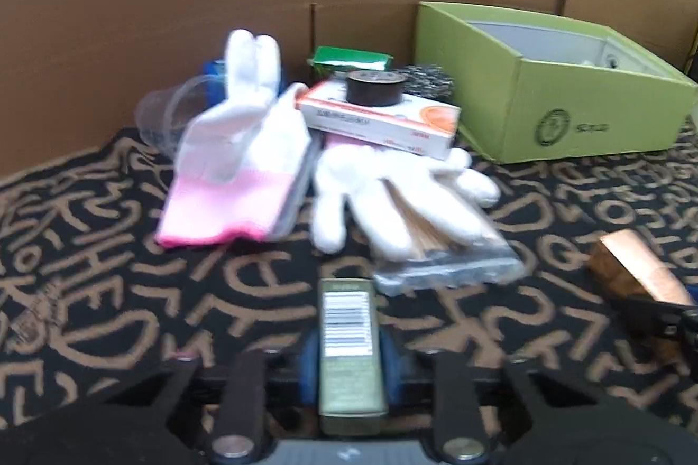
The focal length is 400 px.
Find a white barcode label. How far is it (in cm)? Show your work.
Pixel: (347, 328)
Opposite edges: (322, 324), (370, 323)
Size in pixels = √((370 − 322)² + (324 − 323)²) = 48 px
Actual size ≈ 1.6 cm
Depth = focal length × actual size ÷ size in pixels = 400 × 1.6 ÷ 48 = 13.3 cm
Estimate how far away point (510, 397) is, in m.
0.079
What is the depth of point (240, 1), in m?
0.265
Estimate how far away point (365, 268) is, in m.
0.199
